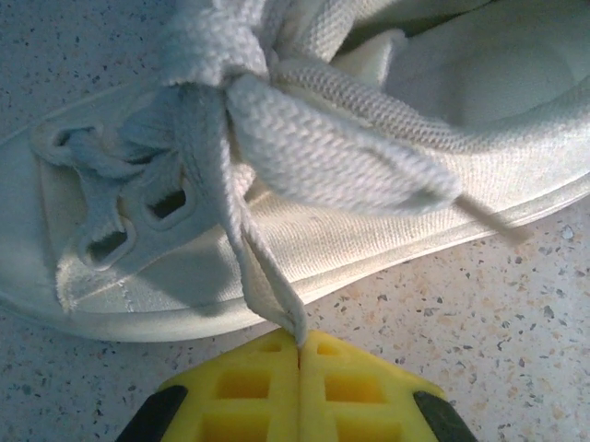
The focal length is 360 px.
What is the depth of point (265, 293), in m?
0.08
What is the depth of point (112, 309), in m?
0.12
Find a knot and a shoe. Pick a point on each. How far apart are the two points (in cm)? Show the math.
Knot: pixel (209, 48), depth ~ 5.9 cm
Shoe: pixel (301, 175), depth ~ 6.5 cm
Difference in the image plane ~ 2.6 cm
Depth difference = 6.5 - 5.9 = 0.6 cm
Distance = sqrt(difference in the image plane**2 + depth difference**2) = sqrt(2.6**2 + 0.6**2) = 2.7 cm
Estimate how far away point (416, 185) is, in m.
0.07
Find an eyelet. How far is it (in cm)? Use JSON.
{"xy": [90, 250], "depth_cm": 11.3}
